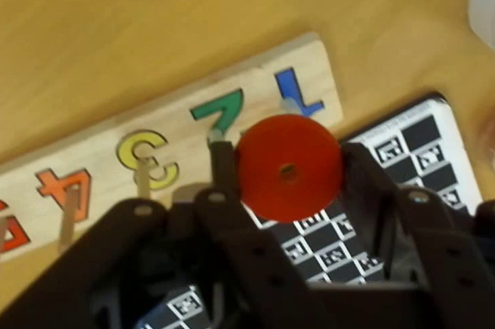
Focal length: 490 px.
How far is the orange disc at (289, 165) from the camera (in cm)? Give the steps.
Physical size ≈ 3.6 cm
Endpoints: (287, 115), (292, 221)
Size in pixels = √((292 - 287)² + (221 - 115)²) = 106 px
Distance from the camera = focal length · physical size / size in pixels = 490 · 3.6 / 106 = 16.6 cm
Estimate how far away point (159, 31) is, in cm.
23.5
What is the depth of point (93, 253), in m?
0.102
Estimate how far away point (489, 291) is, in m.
0.086
